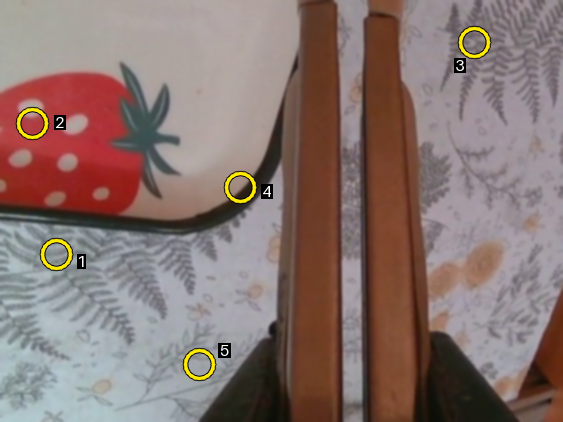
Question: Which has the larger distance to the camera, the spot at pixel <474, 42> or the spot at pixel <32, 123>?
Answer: The spot at pixel <474, 42>.

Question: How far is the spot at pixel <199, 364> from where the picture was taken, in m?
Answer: 0.307 meters.

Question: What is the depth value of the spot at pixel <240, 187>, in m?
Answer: 0.256 meters.

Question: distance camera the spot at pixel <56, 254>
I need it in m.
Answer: 0.244 meters.

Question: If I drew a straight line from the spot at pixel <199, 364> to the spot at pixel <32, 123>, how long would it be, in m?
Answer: 0.157 meters.

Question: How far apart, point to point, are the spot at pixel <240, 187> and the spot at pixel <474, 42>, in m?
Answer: 0.162 meters.

